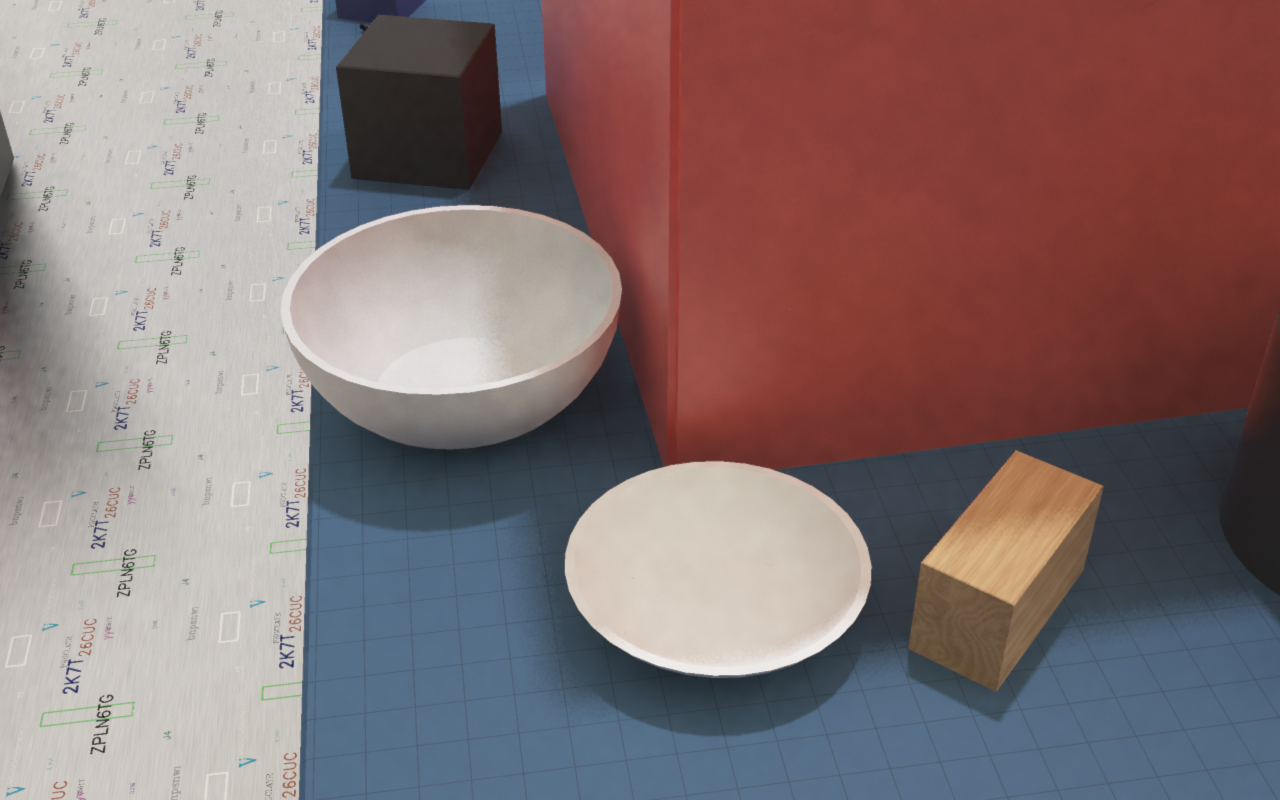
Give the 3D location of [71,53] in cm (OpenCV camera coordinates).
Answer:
(-94.5, -57.6, 249.3)

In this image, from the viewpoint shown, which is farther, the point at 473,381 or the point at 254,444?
the point at 254,444

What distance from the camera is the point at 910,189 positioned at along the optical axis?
1.478 ft

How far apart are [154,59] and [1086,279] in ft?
7.42

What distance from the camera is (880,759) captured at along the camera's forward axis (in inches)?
16.21

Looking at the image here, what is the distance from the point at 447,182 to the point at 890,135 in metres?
0.27

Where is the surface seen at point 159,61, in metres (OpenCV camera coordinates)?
(-0.791, -0.557, 2.467)

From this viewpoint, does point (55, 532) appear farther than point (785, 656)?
Yes

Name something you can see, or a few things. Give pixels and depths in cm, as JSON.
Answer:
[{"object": "bowl", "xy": [718, 569], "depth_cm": 46.5}]

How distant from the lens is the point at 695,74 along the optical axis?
41.4 centimetres

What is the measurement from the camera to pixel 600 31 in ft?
1.75

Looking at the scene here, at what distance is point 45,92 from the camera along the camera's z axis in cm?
237.9

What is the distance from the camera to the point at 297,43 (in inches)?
99.18

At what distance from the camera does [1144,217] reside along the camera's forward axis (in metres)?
0.47

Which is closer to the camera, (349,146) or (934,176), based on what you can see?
(934,176)

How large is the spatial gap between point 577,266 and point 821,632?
0.18 m

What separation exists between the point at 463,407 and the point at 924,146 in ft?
0.53

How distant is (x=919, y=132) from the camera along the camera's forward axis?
1.440 ft
